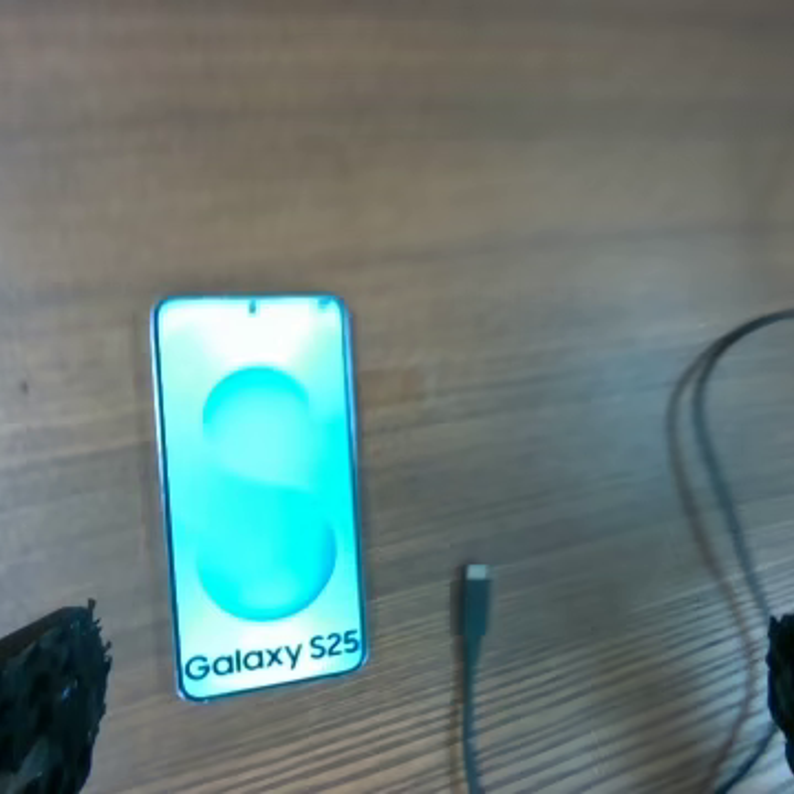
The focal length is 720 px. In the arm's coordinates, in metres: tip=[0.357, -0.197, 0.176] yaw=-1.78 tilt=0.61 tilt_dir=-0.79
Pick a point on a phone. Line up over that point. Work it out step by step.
Phone: at (252, 353)
Where the gripper would land: (271, 507)
Offset right in the image ≈ -0.009 m
Offset up in the image ≈ 0.056 m
Image right, in the arm's axes = (cos(yaw), sin(yaw)) = (cos(-1.78), sin(-1.78)) = (-0.208, -0.978)
Image up, in the arm's axes = (-sin(yaw), cos(yaw)) = (0.978, -0.208)
Move = offset right · image right + offset up · image up = -0.009 · (-0.208, -0.978) + 0.056 · (0.978, -0.208) = (0.057, -0.003) m
New position = tip + move = (0.357, -0.197) + (0.057, -0.003) = (0.414, -0.200) m
Length of the move = √(0.057² + (-0.003)²) = 0.057 m
Lined up already (within 0.02 m)? 0.057 ≥ 0.02, so no
